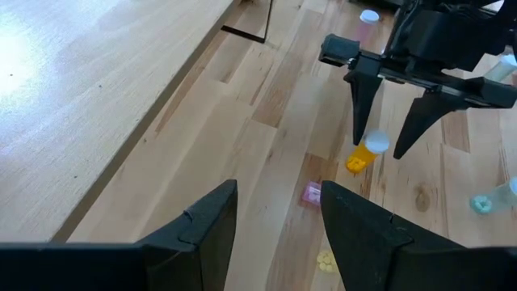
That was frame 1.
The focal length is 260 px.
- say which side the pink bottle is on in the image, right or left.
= right
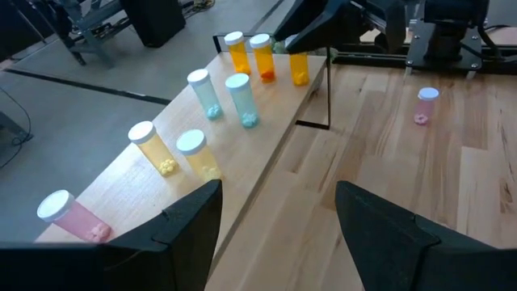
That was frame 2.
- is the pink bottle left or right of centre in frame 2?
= left
